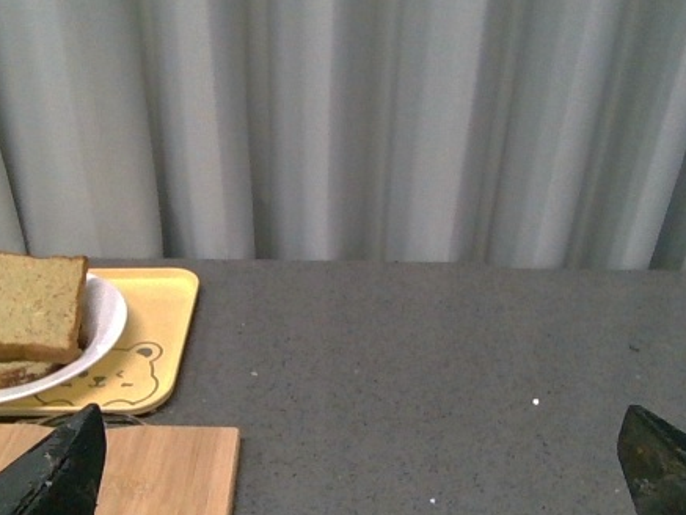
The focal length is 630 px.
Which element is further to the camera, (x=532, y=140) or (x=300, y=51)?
(x=532, y=140)

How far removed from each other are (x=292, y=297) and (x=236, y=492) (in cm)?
27.0

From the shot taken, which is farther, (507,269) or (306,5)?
(507,269)

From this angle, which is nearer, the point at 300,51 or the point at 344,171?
the point at 300,51

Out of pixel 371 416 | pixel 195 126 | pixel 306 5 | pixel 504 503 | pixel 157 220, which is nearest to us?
pixel 504 503

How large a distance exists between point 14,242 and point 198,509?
49.0cm

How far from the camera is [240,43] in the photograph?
650 mm

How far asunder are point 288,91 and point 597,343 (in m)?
0.405

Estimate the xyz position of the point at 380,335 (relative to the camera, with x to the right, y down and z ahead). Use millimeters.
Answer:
(36, 76, 610)

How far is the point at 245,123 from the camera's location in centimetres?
69.2

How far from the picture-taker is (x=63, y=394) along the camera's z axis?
19.95 inches

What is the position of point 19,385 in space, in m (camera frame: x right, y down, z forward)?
(-0.266, 0.105, 0.491)

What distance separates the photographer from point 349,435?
0.483 meters

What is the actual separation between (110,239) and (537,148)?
1.626 feet

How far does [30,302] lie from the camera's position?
50.5 cm

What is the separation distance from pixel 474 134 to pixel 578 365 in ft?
0.861

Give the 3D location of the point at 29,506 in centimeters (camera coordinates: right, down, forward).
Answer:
(-3.8, 3.0, 7.2)

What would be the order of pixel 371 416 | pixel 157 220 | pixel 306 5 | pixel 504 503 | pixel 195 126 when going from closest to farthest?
pixel 504 503 < pixel 371 416 < pixel 306 5 < pixel 195 126 < pixel 157 220

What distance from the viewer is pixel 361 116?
69.7cm

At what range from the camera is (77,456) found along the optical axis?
0.085 metres

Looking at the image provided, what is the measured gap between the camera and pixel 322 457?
461 millimetres

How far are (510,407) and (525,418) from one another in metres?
0.015

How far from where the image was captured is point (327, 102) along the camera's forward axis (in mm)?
663
